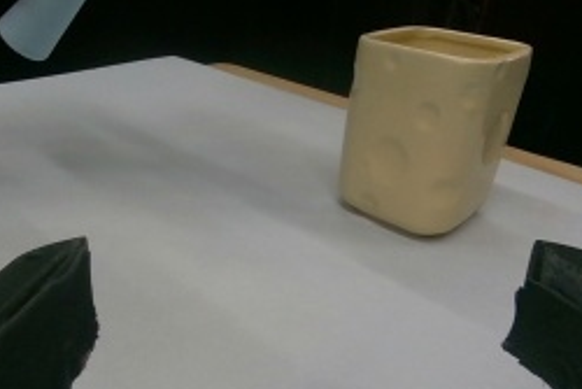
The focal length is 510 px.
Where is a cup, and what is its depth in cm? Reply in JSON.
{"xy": [429, 129], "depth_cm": 28.1}
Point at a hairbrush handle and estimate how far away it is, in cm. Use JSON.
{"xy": [47, 5], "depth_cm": 27.2}
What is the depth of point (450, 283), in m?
0.280
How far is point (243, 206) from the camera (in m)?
0.346
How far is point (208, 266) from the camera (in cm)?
28.3
